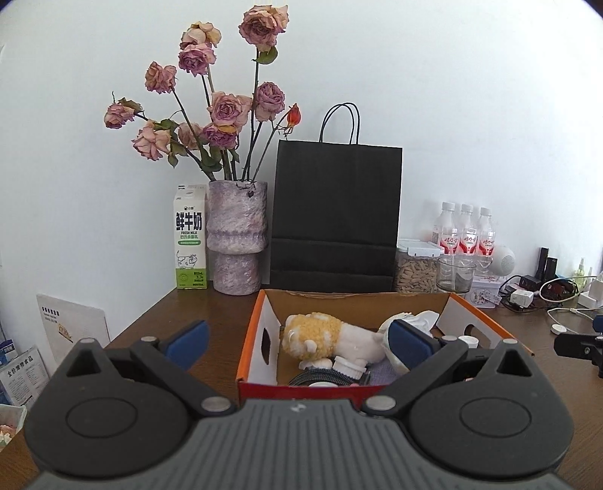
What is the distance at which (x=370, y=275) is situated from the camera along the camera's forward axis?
1.864 ft

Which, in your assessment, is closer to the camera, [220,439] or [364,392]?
[220,439]

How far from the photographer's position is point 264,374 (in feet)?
0.92

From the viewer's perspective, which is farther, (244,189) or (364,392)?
(244,189)

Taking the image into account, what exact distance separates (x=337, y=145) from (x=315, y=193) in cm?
10.9

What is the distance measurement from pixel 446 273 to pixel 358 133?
381 millimetres

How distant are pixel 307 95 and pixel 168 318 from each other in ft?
1.90

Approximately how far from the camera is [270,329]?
385 millimetres

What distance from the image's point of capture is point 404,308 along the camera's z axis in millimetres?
447

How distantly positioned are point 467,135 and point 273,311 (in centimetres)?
65.3

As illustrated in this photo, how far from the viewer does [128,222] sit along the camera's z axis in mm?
687

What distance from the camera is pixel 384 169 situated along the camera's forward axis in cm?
52.4

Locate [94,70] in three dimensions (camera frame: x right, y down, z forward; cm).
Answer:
(-67.6, -60.1, 58.8)

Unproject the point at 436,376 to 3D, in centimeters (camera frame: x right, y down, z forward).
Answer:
(3.9, 3.5, 6.8)

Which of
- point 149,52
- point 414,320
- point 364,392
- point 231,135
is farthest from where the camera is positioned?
point 149,52

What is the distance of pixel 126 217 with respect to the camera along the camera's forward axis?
68.4cm

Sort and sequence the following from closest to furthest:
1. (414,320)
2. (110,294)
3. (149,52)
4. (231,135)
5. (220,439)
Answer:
(220,439), (414,320), (231,135), (149,52), (110,294)

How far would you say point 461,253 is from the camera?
0.61m

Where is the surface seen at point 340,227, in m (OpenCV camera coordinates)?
(0.083, -0.050, 0.557)

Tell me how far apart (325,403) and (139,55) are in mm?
947

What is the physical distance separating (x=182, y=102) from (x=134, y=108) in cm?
19.3

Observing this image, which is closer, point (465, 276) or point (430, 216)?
point (465, 276)

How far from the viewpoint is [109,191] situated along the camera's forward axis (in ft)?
2.20
